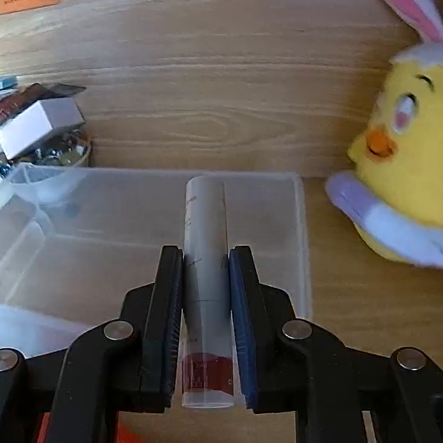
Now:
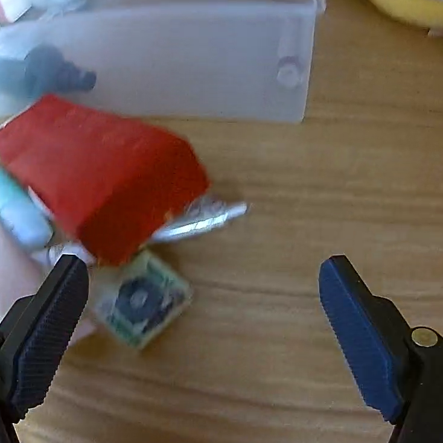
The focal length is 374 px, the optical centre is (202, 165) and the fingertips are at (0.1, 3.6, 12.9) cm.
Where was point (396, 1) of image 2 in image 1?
[388, 253]
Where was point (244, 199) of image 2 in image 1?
out of view
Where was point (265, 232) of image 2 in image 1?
out of view
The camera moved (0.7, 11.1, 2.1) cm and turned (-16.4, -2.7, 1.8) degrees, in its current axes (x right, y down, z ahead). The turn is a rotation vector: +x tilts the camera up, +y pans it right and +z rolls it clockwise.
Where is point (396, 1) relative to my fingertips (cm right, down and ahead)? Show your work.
Match in image 1: (388, 253)
Lens distortion: too large to triangulate
Depth ≈ 23.8 cm
Right of the camera ≈ 14.9 cm
Down from the camera ≈ -12.6 cm
From the fingertips = (right, down, depth) − fingertips = (14.9, -12.6, 23.8) − (0.1, 3.6, 12.9) = (14.8, -16.2, 10.9) cm
If I closed now, would that point be between the fingertips? no
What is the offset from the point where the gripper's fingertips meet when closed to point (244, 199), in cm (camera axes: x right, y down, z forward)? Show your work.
Match in image 1: out of view, so can't triangulate
Depth ≈ 17.7 cm
Right of the camera = (x − centre x) × depth ÷ focal length = (244 − 202) × 17.7 ÷ 374 = 2.0 cm
Down from the camera = (y − centre y) × depth ÷ focal length = (199 − 165) × 17.7 ÷ 374 = 1.6 cm
From the fingertips = (right, down, depth) − fingertips = (2.0, 1.6, 17.7) − (0.1, 3.6, 12.9) = (1.9, -2.0, 4.8) cm
If I closed now, would that point be between the fingertips? no
